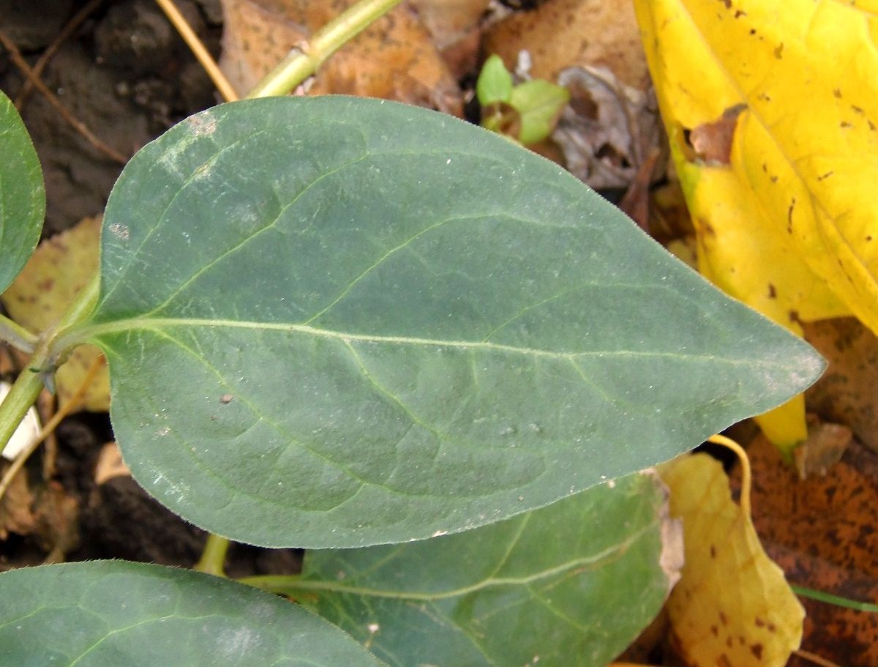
Input: Estimate the distance between the camera and the small green seedling @ column 518, row 103.
Output: Approx. 166 mm.
